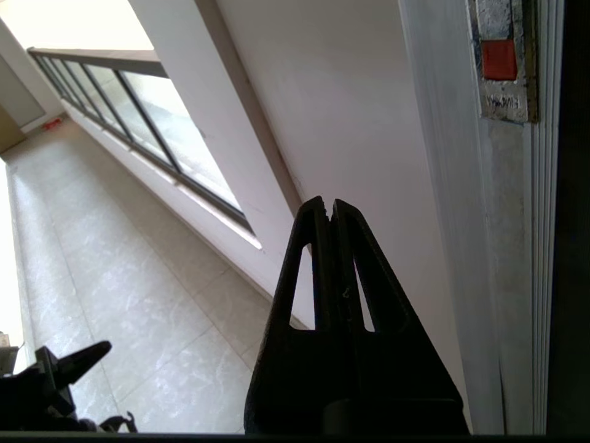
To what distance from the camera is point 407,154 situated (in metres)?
0.61

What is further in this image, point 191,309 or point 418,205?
point 191,309

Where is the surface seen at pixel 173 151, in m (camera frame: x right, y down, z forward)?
(-0.676, -0.388, 2.199)

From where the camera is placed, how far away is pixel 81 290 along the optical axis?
2876mm

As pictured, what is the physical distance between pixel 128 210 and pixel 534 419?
367.2 centimetres

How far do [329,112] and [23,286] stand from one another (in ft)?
11.74

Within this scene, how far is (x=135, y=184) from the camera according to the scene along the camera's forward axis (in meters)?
3.93

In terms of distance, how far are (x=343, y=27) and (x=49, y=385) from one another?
636 mm

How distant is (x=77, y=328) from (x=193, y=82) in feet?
7.06

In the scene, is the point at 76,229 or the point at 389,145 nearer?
the point at 389,145

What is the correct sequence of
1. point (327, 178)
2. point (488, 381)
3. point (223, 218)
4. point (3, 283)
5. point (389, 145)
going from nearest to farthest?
point (488, 381)
point (389, 145)
point (327, 178)
point (223, 218)
point (3, 283)

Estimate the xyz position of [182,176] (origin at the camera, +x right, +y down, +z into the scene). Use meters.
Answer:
(-0.678, -0.272, 2.388)

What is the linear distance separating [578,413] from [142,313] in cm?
245.9

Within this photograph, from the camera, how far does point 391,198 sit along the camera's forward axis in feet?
2.30

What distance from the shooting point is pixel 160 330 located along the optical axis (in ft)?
7.32

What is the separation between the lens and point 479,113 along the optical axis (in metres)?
0.17

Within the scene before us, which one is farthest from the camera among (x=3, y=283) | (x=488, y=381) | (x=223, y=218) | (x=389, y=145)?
(x=3, y=283)

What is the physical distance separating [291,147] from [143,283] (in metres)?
2.07

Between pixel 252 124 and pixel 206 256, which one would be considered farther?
pixel 206 256

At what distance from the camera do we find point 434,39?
0.17 m

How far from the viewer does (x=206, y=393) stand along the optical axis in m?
1.81

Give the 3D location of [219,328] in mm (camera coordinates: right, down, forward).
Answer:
(-399, 563, 2086)

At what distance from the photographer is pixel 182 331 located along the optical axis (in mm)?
2169
